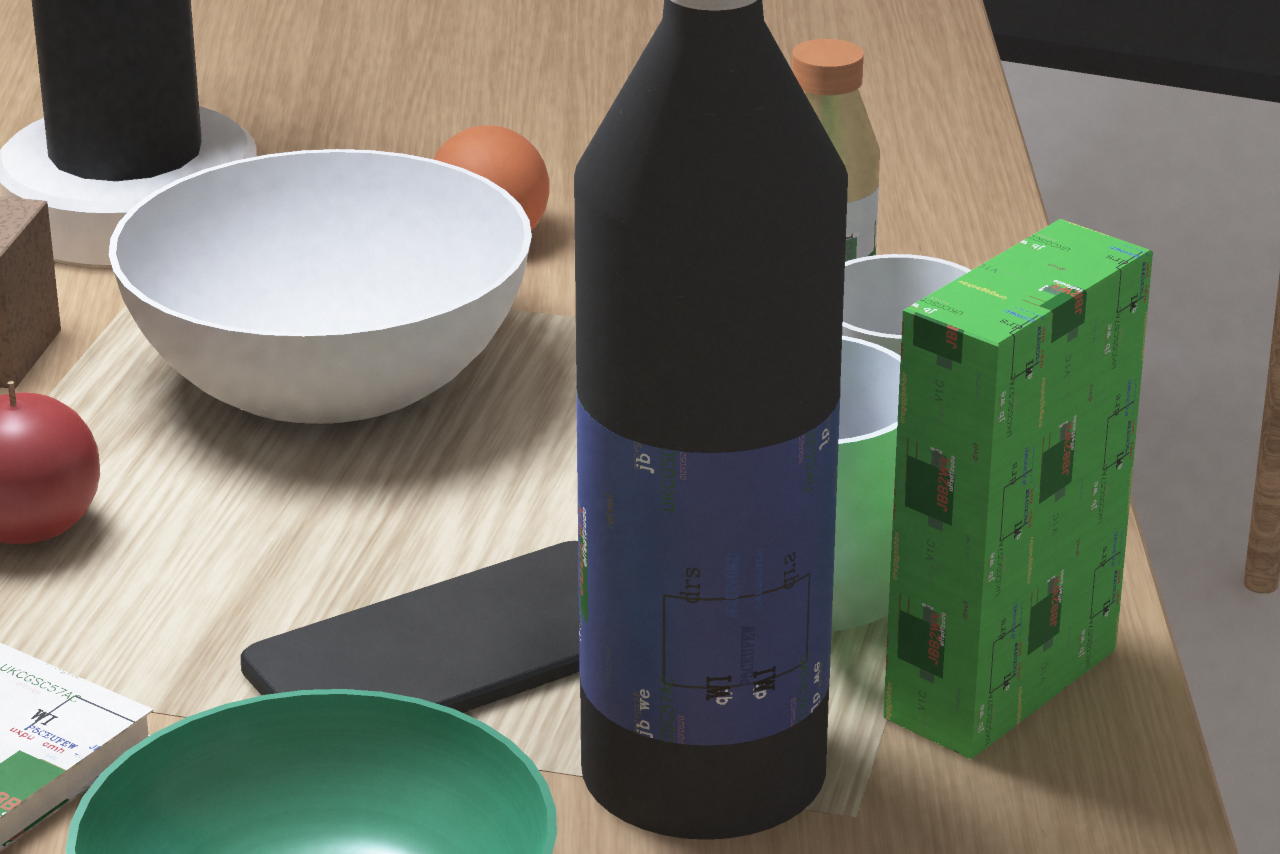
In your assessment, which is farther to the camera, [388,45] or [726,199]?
[388,45]

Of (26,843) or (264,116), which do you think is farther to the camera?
(264,116)

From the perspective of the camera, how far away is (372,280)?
1.388 metres

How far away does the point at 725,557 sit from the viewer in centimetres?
100.2

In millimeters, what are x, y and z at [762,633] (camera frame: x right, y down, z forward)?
(41, 69, 1021)

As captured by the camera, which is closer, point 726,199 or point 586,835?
point 726,199

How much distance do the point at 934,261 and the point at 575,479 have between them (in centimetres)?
17.5

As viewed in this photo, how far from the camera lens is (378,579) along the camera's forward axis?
1.204 metres

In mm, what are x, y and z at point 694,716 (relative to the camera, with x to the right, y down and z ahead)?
(18, 98, 1033)

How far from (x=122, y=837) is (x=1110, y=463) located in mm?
374

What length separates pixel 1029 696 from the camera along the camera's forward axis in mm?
1117

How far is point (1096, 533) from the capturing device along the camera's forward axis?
3.657 ft

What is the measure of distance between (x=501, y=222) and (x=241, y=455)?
16.0 centimetres

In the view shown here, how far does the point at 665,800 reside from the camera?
3.456ft

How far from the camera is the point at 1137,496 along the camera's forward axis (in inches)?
103.47

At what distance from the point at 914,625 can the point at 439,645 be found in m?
0.183

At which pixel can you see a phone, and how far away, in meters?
(440,638), 1.153 meters

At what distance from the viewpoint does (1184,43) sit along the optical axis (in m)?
2.313
